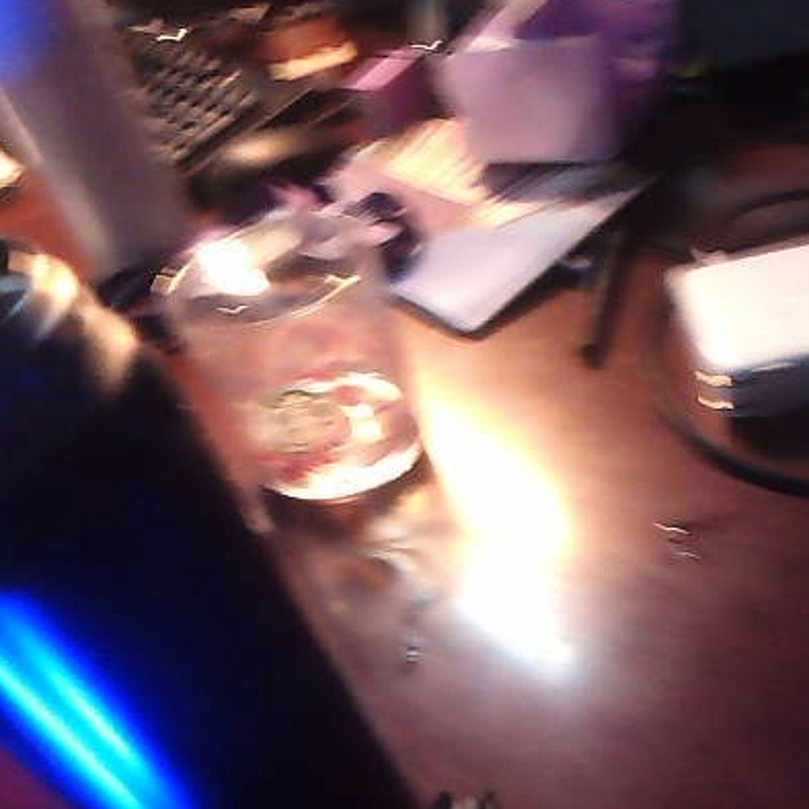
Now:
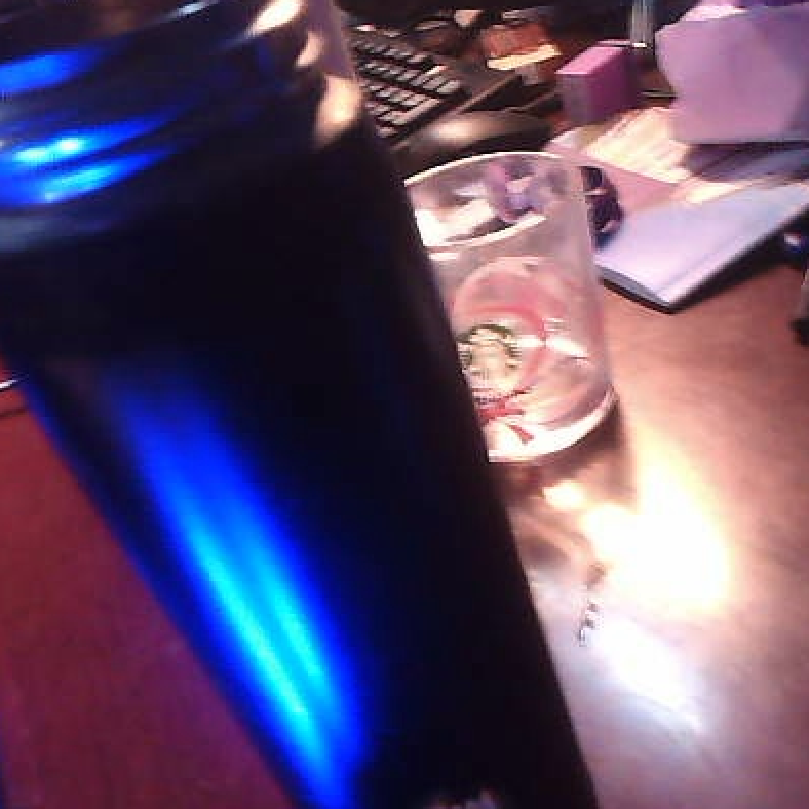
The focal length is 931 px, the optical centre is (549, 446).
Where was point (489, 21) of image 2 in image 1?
[280, 16]
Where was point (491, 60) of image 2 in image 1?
[286, 63]
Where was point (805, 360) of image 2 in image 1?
[593, 382]
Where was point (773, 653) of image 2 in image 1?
[569, 668]
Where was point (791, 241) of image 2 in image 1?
[579, 265]
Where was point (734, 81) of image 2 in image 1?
[517, 107]
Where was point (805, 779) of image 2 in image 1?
[596, 776]
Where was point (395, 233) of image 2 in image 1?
[185, 448]
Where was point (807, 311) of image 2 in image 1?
[594, 336]
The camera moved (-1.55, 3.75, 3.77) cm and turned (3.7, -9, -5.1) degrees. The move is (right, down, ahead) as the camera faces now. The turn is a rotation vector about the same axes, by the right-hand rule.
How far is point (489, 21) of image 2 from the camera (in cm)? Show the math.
In image 1: (280, 16)
Lens distortion: small
With the camera's turn undone = (280, 16) rotated by (-3.7, 9, 5.1) degrees = (472, 83)
Shift in y = 83 - 21 = 62 px
Pixels from centre = 83 - 446 = -363 px
Depth = (focal length * move down - pixels from centre * move ahead) / shift = (931 * 3.75 - (-363) * 3.77) / 62 = (3491.25 - (-1368.51)) / 62 = 4859.76 / 62 = 78.4 cm
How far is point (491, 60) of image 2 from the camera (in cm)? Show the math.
In image 1: (286, 63)
Lens distortion: small
With the camera's turn undone = (286, 63) rotated by (-3.7, 9, 5.1) degrees = (473, 127)
Shift in y = 127 - 60 = 67 px
Pixels from centre = 127 - 446 = -319 px
Depth = (focal length * move down - pixels from centre * move ahead) / shift = (931 * 3.75 - (-319) * 3.77) / 67 = (3491.25 - (-1202.63)) / 67 = 4693.88 / 67 = 70.1 cm
